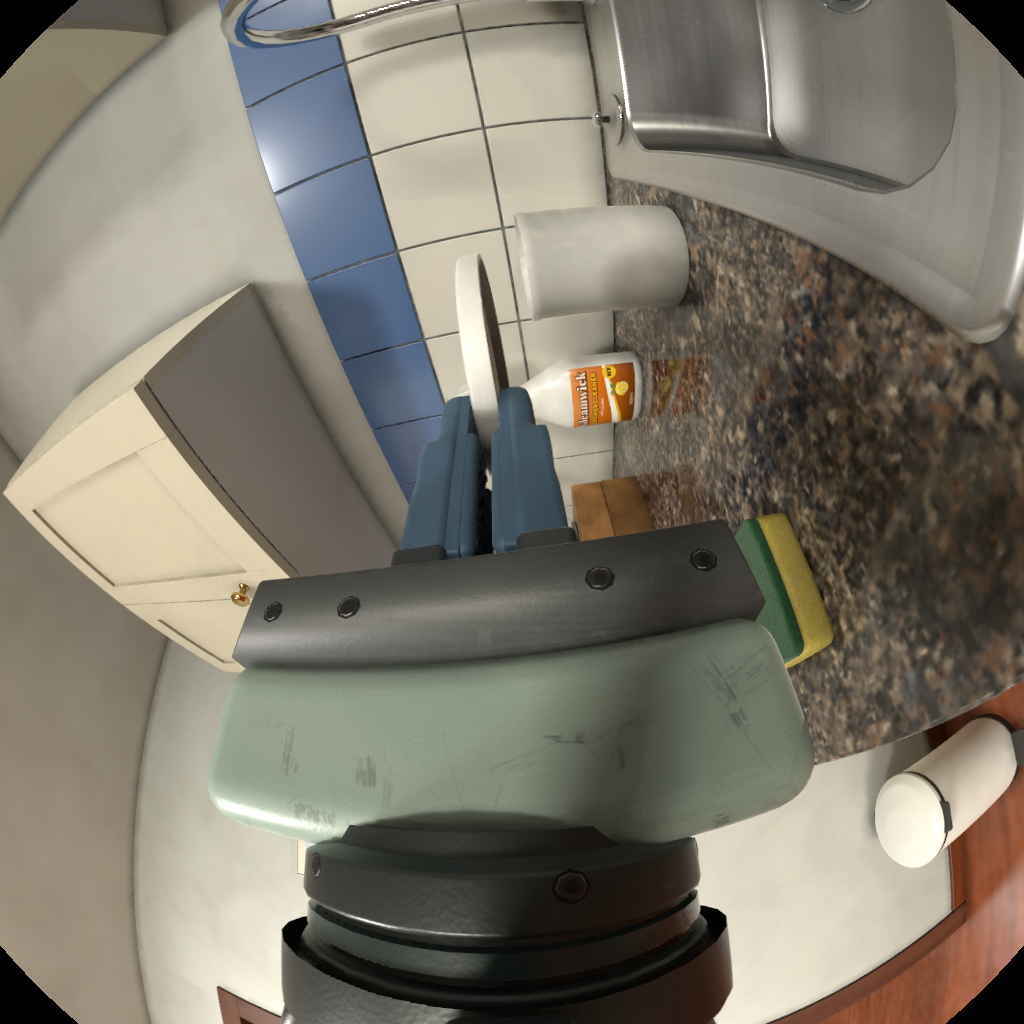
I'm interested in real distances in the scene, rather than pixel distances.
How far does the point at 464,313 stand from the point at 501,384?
0.364ft

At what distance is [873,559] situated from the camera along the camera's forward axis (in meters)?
0.143

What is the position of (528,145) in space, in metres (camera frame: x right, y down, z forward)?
(0.021, -0.467, 0.366)

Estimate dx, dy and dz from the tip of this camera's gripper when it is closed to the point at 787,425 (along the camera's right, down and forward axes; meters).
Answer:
(0.180, -0.021, 0.058)

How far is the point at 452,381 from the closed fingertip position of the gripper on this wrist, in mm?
537

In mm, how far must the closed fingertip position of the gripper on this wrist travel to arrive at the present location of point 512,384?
541

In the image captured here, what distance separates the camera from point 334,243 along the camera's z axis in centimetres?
44.3

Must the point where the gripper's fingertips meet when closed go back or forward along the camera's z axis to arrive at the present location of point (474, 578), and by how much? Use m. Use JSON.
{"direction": "back", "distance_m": 0.083}

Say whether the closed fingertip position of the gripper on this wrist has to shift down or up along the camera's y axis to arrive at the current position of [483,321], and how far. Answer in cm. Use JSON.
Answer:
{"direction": "up", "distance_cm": 3.0}

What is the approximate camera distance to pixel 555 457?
79.3cm

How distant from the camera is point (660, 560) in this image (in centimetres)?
6.3

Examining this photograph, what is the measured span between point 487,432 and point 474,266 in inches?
2.54

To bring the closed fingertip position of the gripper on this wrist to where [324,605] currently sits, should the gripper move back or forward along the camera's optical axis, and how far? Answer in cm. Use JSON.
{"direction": "back", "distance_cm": 8.3}

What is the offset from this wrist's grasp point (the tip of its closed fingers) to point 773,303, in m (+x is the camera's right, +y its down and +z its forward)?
(0.167, -0.094, 0.038)

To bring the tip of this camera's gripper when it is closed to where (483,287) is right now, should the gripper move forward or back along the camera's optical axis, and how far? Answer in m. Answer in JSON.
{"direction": "forward", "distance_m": 0.040}

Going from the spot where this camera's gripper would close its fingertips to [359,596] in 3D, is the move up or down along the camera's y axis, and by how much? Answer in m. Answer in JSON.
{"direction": "down", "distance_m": 0.048}

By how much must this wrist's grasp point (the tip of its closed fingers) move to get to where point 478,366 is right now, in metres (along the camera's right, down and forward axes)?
(-0.003, -0.014, -0.023)

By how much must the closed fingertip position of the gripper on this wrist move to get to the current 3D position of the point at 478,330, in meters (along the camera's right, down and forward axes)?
(-0.004, -0.027, -0.026)

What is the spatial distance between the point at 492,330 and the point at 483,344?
10.6 centimetres

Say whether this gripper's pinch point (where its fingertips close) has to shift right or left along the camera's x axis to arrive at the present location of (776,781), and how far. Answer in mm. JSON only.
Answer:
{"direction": "right", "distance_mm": 40}
